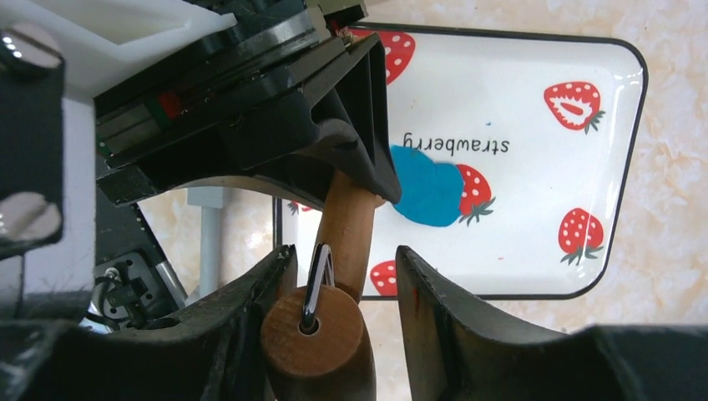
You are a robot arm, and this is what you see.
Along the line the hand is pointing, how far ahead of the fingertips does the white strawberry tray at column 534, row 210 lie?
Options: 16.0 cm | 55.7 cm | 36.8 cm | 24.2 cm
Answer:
16.0 cm
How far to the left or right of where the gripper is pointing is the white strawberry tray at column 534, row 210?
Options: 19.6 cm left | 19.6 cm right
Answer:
19.6 cm right
